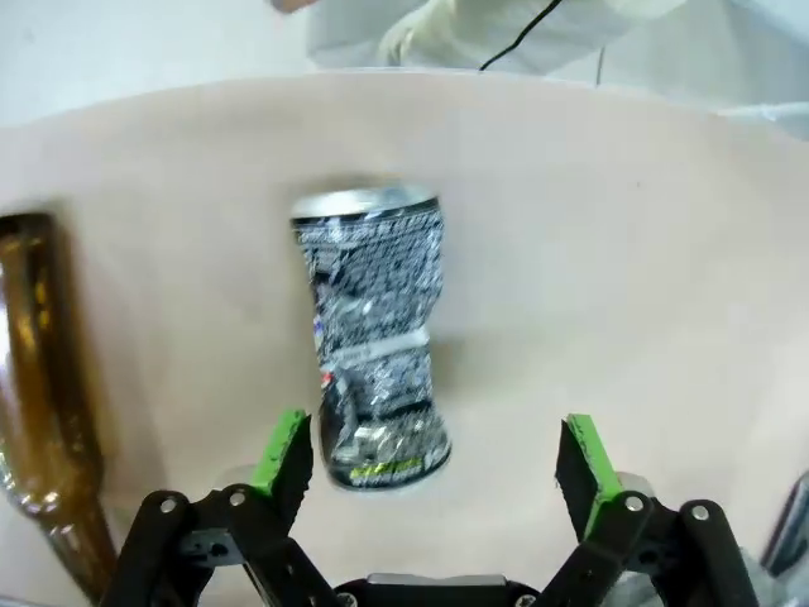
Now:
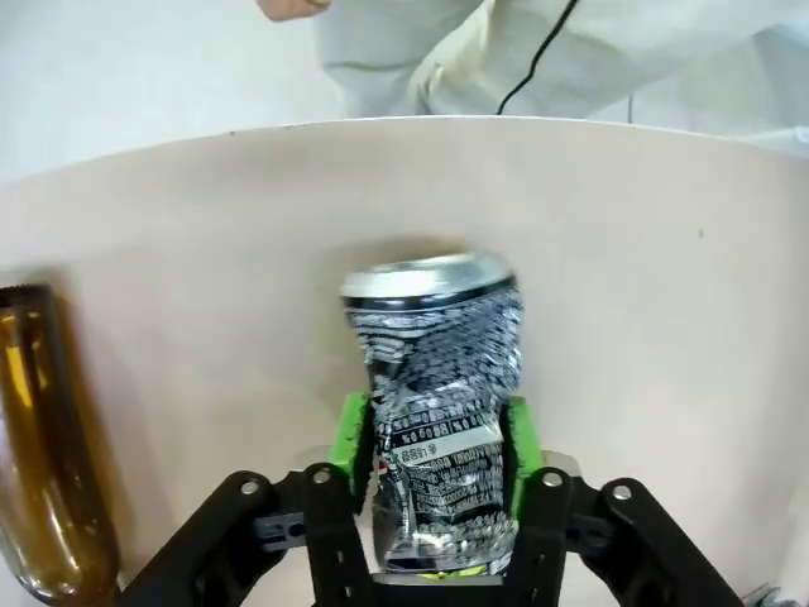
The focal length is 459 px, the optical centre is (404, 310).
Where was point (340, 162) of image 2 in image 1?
[304, 114]
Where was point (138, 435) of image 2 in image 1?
[121, 356]
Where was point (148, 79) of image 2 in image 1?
[122, 40]
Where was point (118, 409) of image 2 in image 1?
[104, 332]
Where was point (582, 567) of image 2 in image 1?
[522, 489]
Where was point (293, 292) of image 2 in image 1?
[261, 224]
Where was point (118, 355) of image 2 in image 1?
[106, 283]
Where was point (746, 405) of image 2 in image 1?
[677, 348]
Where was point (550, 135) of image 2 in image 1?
[489, 95]
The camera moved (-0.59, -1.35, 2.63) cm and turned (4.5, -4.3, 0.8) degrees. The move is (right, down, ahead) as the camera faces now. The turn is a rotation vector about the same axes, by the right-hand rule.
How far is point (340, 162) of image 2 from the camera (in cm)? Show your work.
Same point in image 1: (304, 114)
Lens distortion: too large to triangulate
Depth ≈ 15.4 cm
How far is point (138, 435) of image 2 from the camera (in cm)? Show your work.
Same point in image 1: (121, 356)
Lens distortion: too large to triangulate
Depth ≈ 15.5 cm
